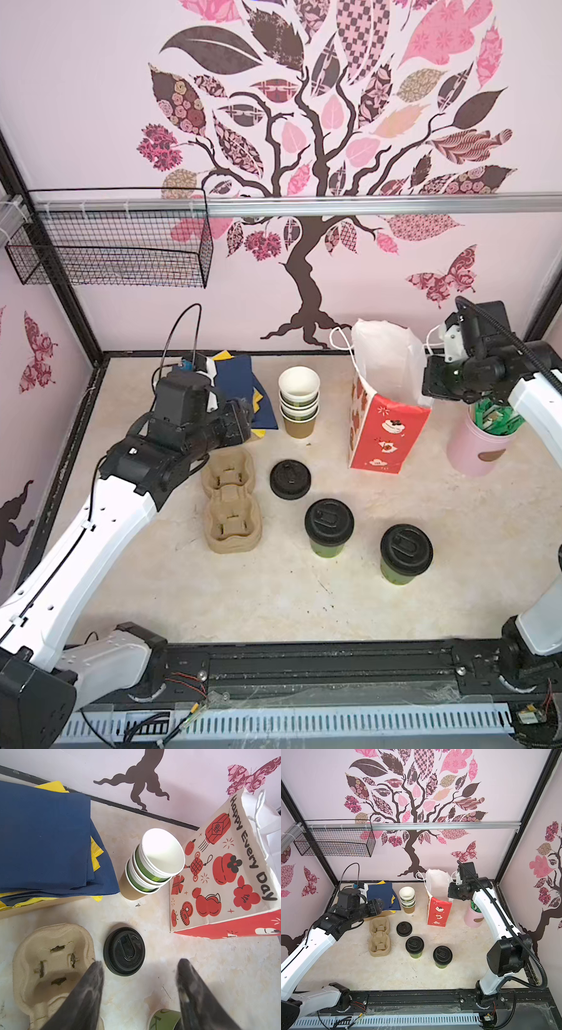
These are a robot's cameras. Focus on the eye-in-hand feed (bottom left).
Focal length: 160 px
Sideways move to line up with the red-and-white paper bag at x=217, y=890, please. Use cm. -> The side offset from the fingertips to the red-and-white paper bag at x=217, y=890 works out to 14.8 cm right.
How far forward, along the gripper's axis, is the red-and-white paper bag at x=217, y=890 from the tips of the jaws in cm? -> Along the gripper's pointing direction, the red-and-white paper bag at x=217, y=890 lies ahead of the fingertips by 19.3 cm.
